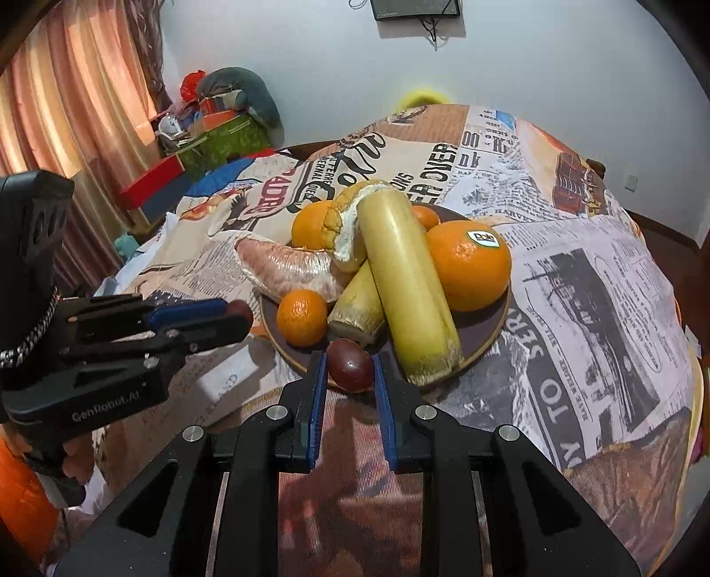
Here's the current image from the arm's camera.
Query: Does the photo show a plate?
Result: Yes.
